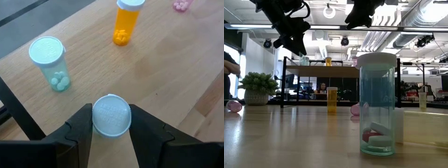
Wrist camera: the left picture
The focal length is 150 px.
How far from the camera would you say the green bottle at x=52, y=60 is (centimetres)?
Around 11.2 centimetres.
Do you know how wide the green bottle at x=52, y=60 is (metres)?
Around 0.023 metres.
